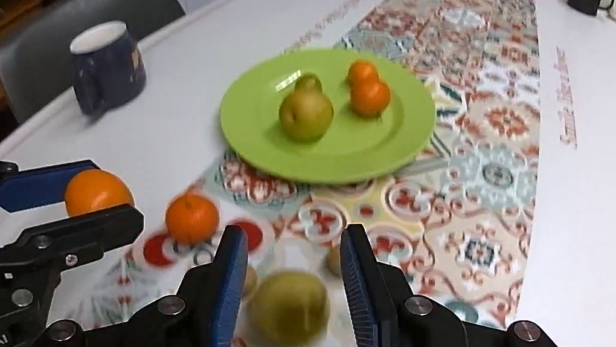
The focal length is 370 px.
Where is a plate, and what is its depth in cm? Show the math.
Pixel: (356, 148)
Opposite edges: (220, 116), (435, 116)
Span in the image = 435 - 220 = 215 px
Actual span ≈ 21.4 cm
Depth = focal length × actual span / span in the image = 370 × 21.4 / 215 = 36.8 cm
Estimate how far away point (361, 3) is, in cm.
63.0
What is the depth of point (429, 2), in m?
0.631
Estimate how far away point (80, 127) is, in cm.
40.6
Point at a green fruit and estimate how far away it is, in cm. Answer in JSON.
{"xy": [289, 309], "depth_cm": 20.0}
